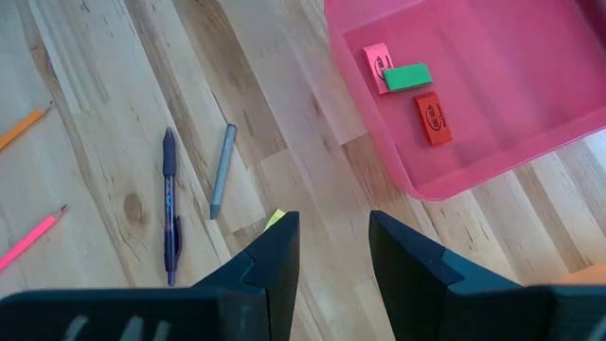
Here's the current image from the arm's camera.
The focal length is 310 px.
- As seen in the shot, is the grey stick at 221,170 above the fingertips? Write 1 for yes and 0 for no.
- 1.
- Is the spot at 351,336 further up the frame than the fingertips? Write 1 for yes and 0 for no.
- 0.
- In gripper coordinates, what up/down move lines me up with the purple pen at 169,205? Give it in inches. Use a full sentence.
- For the arm to point straight at the purple pen at 169,205, its up/down shift in gripper coordinates is 2.8 inches down.
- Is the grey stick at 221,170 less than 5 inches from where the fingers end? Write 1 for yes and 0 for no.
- 0
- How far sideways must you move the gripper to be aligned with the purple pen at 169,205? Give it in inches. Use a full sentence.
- The off-center distance of the purple pen at 169,205 from the gripper centerline is 5.4 inches left.
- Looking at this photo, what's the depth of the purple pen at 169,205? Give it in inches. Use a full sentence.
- Along the camera's viewing axis, the purple pen at 169,205 is 11.0 inches out.
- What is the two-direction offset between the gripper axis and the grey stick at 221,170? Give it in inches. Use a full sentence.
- To center the grey stick at 221,170 on the tool axis, the gripper moves 3.6 inches left and 1.7 inches down.
